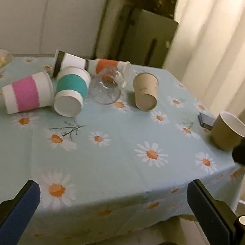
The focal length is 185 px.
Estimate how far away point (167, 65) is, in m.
1.349
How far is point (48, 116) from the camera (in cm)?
34.2
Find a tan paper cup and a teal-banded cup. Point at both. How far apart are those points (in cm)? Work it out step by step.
Tan paper cup: pixel (145, 90), depth ≈ 42.0 cm
Teal-banded cup: pixel (70, 90), depth ≈ 32.6 cm
Offset across the image ≈ 15.3 cm
Depth offset = 42.0 − 32.6 = 9.4 cm
Straight-line distance = √(offset across the image² + depth offset²) = √(15.3² + 9.4²) = 18.0 cm
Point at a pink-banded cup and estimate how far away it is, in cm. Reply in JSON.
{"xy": [27, 92], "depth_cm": 30.0}
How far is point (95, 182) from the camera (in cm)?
26.3
